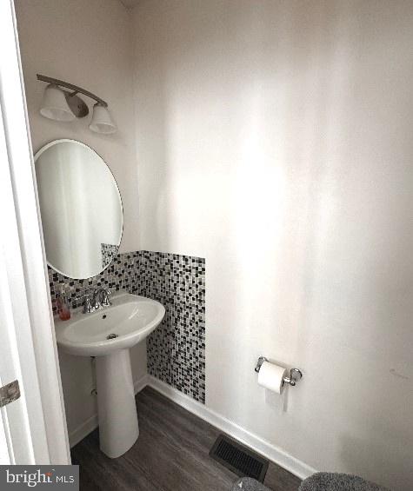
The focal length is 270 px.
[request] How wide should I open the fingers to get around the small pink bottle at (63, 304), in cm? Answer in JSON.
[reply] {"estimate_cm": 5.4}
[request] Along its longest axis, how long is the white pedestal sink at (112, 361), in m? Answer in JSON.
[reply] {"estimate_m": 0.733}
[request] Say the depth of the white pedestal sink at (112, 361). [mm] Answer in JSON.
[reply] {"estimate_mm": 1209}
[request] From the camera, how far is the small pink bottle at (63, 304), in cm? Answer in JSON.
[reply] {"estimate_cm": 120.3}
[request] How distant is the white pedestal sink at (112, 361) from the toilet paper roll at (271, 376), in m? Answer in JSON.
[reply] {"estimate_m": 0.692}
